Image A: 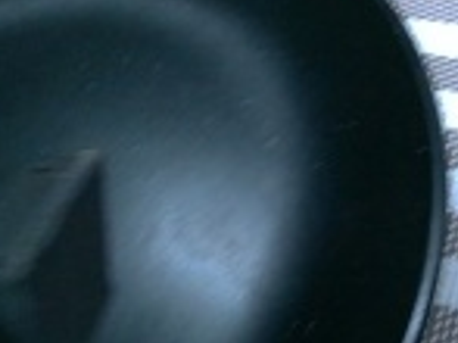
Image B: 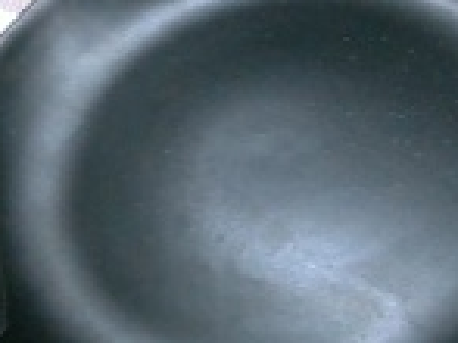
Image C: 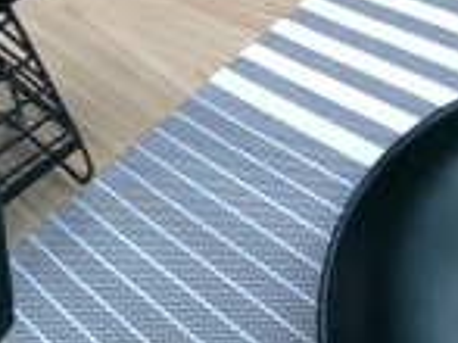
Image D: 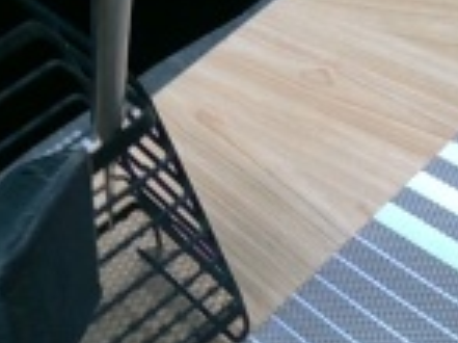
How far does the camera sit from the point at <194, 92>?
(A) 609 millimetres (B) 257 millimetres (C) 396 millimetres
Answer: C
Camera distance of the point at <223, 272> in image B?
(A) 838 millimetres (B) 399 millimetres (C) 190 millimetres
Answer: C
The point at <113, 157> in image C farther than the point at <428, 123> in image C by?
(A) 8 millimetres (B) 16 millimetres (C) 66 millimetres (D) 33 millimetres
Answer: C
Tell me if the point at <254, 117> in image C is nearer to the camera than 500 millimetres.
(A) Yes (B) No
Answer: A
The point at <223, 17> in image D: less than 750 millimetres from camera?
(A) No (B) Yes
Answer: A
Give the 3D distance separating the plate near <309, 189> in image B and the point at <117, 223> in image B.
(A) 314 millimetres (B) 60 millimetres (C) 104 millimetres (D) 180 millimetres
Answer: B
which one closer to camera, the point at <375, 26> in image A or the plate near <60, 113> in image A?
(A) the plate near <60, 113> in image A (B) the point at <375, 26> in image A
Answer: B
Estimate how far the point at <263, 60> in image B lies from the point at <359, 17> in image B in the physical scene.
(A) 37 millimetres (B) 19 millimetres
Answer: A
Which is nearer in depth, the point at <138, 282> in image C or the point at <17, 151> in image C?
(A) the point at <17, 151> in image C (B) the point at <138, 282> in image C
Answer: B
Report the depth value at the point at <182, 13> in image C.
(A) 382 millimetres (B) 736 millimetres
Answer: A
